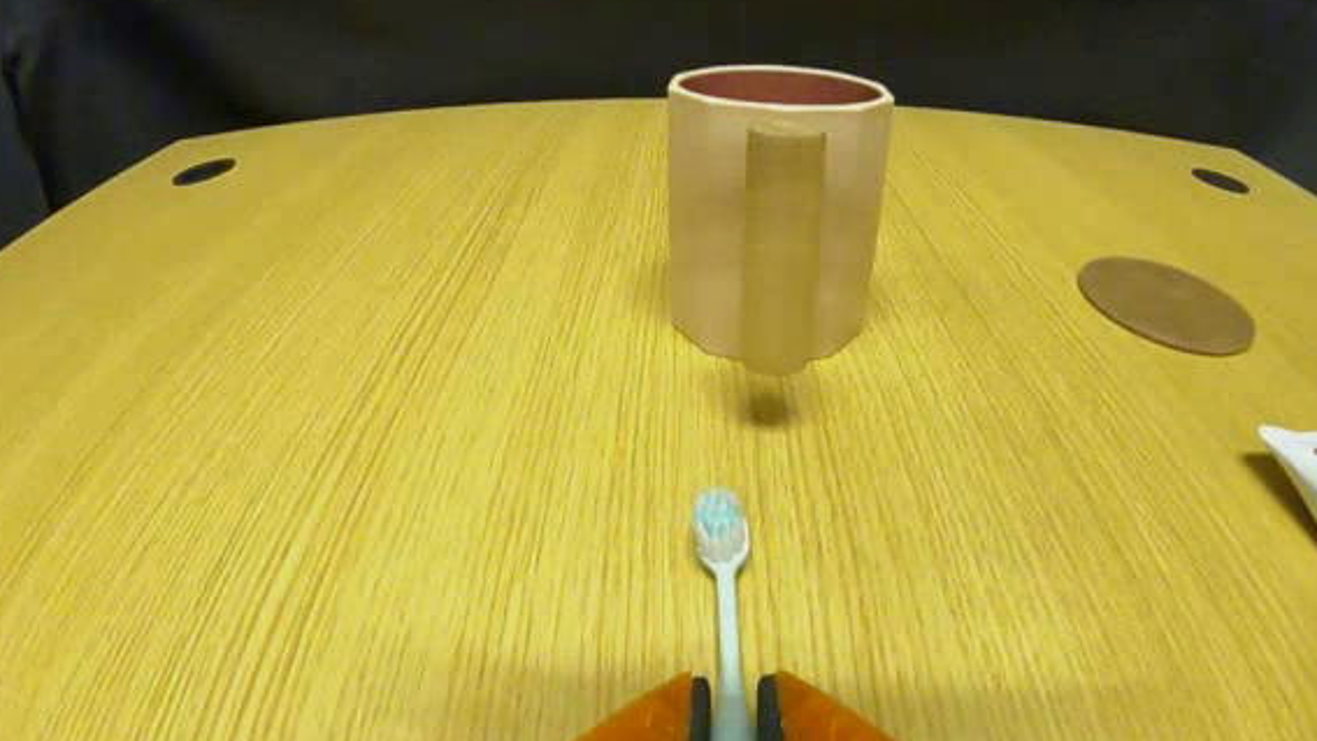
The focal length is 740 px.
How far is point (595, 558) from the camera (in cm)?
18.1
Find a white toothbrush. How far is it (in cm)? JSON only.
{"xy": [718, 516], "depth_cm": 18.5}
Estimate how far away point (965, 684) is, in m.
0.153
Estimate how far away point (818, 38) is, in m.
0.540
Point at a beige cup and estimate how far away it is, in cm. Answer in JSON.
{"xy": [781, 126], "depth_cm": 18.9}
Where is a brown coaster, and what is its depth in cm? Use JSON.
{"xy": [1153, 296], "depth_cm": 30.7}
